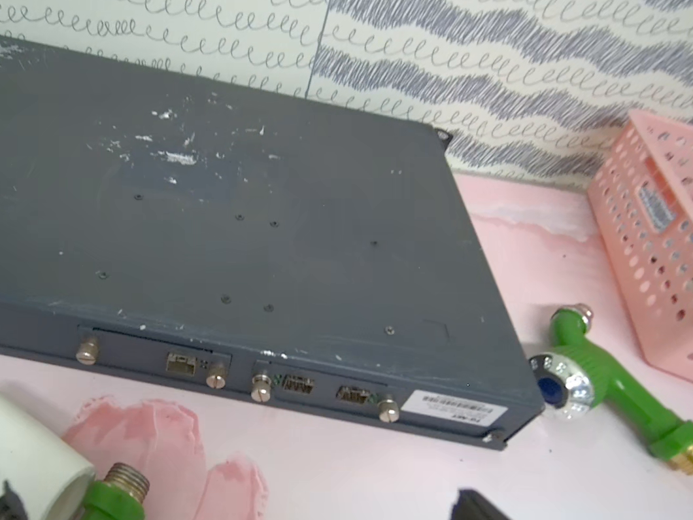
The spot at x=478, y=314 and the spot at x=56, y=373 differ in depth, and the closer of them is the spot at x=56, y=373.
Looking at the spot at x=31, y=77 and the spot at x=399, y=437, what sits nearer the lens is the spot at x=399, y=437.
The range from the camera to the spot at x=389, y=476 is 9.7 in.
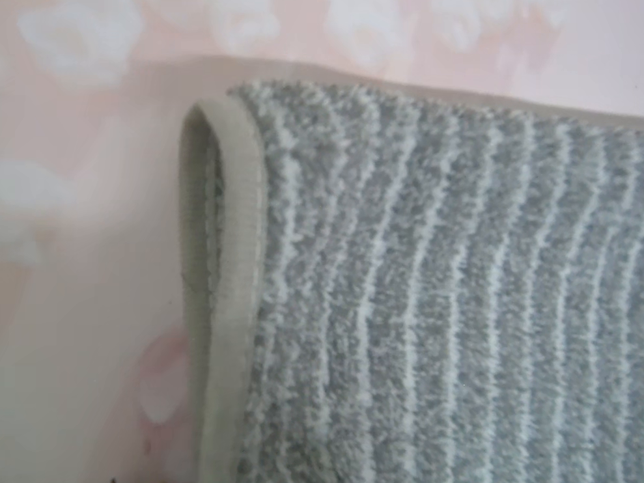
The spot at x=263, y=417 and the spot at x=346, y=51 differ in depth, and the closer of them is the spot at x=263, y=417.
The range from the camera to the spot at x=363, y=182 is 4.1 in.
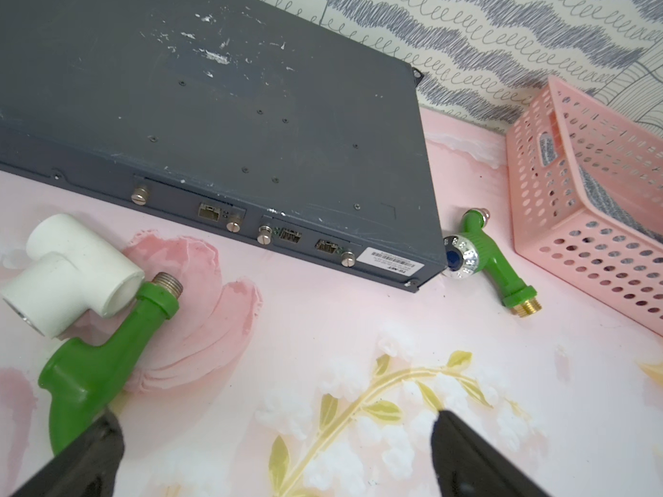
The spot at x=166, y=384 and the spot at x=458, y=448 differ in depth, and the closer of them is the spot at x=458, y=448.
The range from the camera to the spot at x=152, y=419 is 6.9 in.
